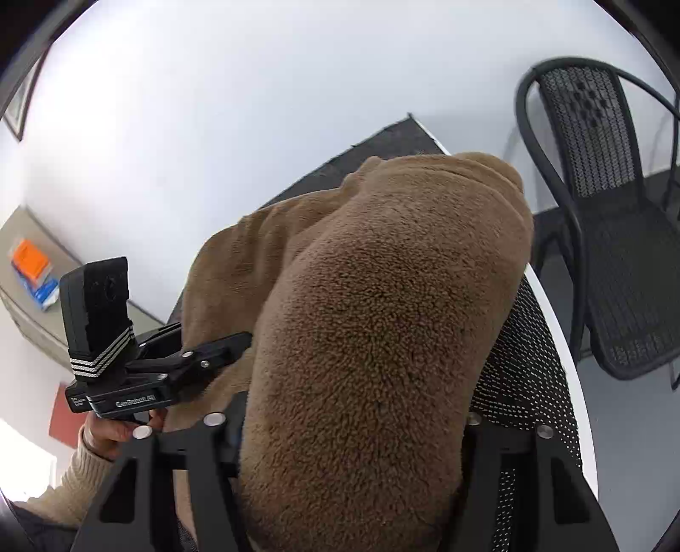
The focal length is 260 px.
point (225, 172) vs point (290, 468) farther:
point (225, 172)
point (316, 144) depth estimate (mm):
592
point (225, 172) to point (290, 468) dist (mm):
808
point (403, 249) depth (from camera) (mm):
70
